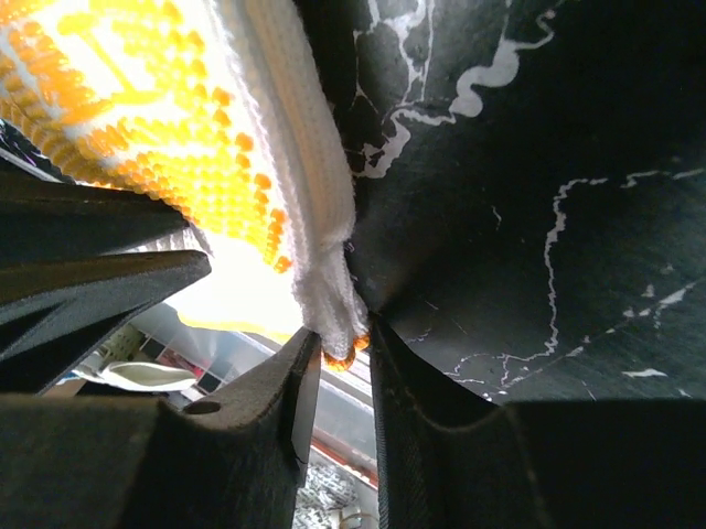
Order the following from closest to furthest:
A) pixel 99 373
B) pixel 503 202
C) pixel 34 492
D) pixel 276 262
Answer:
1. pixel 34 492
2. pixel 503 202
3. pixel 276 262
4. pixel 99 373

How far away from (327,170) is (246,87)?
0.79 inches

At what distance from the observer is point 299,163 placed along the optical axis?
2.93 inches

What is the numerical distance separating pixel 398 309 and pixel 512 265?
0.051 meters

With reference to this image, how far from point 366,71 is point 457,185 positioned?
0.025 meters

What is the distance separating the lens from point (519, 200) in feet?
0.237

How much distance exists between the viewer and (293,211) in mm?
81

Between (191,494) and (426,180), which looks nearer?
(191,494)

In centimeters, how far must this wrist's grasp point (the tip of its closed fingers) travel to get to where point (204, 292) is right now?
5.3

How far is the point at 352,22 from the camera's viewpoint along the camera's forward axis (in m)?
0.061

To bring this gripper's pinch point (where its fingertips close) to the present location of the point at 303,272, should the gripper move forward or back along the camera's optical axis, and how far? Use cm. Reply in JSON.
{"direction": "back", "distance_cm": 5.1}

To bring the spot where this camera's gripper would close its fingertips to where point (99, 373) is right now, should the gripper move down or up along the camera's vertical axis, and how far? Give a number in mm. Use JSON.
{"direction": "down", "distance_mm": 139}

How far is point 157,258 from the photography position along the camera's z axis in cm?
11.7

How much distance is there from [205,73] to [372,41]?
0.026m

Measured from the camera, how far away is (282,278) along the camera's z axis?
0.108m

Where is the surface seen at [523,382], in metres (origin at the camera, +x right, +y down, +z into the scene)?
(0.051, 0.034, 0.129)

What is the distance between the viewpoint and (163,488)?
3.0 cm

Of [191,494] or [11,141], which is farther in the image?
[11,141]

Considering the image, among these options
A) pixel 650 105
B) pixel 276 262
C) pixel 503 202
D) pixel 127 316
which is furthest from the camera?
pixel 127 316

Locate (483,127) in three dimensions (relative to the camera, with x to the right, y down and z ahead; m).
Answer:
(0.019, -0.021, 0.064)

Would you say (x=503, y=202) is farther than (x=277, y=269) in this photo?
No

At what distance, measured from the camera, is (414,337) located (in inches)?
5.69

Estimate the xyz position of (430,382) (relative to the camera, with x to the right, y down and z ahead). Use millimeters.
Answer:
(15, 23, 87)

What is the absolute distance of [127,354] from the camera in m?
0.712

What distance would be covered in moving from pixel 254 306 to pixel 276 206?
0.235ft

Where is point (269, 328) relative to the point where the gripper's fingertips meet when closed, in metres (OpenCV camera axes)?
(-0.028, 0.002, 0.008)
